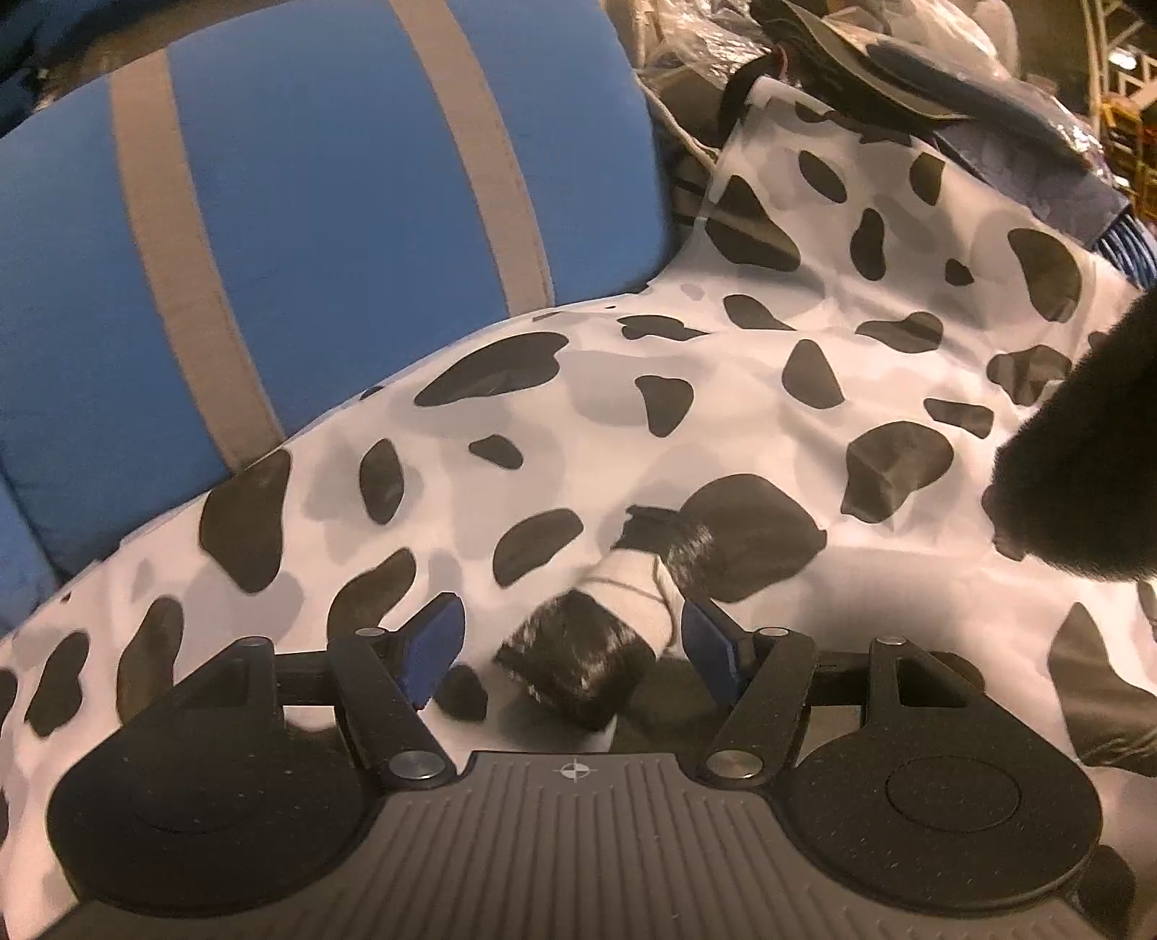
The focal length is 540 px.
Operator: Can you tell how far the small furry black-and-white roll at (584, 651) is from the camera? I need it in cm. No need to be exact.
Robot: Approx. 17 centimetres
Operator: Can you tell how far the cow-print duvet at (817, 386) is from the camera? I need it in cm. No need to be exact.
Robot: Approx. 30 centimetres
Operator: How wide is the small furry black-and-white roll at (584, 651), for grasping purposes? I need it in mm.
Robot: Approx. 39 millimetres
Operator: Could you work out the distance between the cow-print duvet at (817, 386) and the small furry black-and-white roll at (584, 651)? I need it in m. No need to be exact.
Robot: Approx. 0.22 metres
